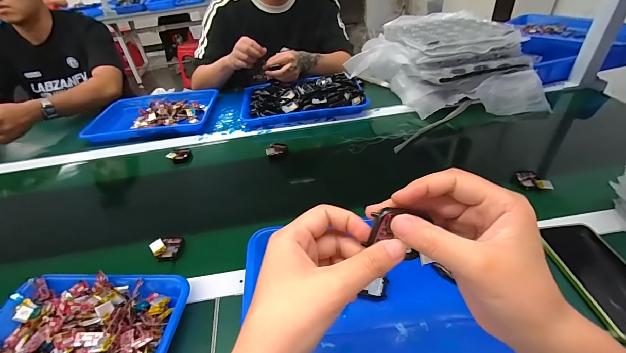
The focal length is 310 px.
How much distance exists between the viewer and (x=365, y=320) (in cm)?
35.7

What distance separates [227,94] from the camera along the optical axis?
3.111 ft

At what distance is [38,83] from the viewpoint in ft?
3.645

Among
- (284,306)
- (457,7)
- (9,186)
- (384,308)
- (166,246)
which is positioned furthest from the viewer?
(457,7)

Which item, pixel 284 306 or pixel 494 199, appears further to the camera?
pixel 494 199

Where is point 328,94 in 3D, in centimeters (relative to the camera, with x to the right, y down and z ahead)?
(3.8, -20.2, 79.0)

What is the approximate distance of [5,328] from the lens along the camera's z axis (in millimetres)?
382

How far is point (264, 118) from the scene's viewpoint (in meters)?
0.776

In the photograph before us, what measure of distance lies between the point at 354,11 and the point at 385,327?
2.759m

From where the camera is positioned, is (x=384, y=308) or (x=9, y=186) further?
(x=9, y=186)

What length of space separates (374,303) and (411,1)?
255.5 centimetres

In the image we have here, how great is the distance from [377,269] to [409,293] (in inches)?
8.48

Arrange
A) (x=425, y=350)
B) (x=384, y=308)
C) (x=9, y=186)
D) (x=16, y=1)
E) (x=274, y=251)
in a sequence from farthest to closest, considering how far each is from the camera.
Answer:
(x=16, y=1) → (x=9, y=186) → (x=384, y=308) → (x=425, y=350) → (x=274, y=251)

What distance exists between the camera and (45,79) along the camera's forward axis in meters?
1.115

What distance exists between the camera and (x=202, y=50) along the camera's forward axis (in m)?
1.017

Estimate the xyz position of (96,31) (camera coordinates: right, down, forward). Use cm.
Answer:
(-74.5, -49.5, 107.6)

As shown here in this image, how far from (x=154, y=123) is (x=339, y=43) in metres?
0.626

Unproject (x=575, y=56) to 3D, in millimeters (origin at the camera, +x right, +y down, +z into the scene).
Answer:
(608, -276, 753)

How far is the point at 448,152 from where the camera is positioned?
1726mm

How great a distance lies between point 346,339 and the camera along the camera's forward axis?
1.122 feet

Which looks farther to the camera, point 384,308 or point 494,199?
point 384,308

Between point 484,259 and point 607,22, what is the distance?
0.818 metres

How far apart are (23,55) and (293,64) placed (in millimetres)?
982
